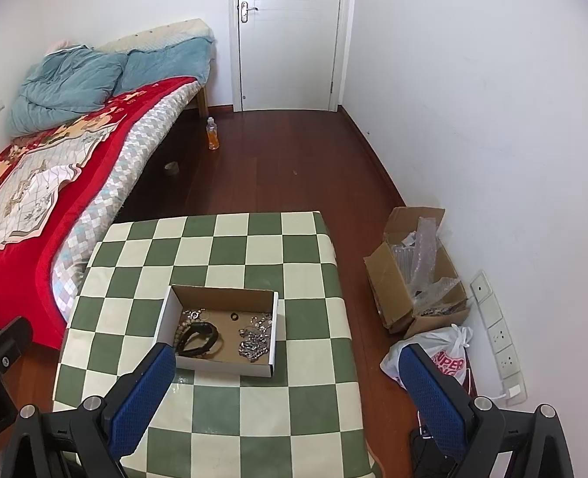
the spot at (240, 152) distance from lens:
1.71 meters
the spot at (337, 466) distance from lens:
0.28 meters
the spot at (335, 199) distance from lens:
1.41 meters
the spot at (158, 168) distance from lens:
1.57 meters
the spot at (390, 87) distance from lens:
1.29 meters
